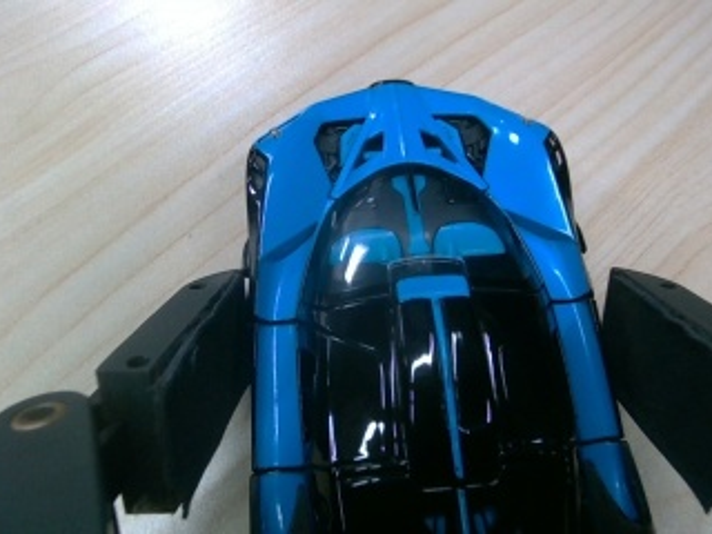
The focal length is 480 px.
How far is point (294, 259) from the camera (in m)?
0.081
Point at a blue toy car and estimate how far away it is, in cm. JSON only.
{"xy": [439, 428], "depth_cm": 6.8}
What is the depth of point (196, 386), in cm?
6.9
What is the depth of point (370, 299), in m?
0.077
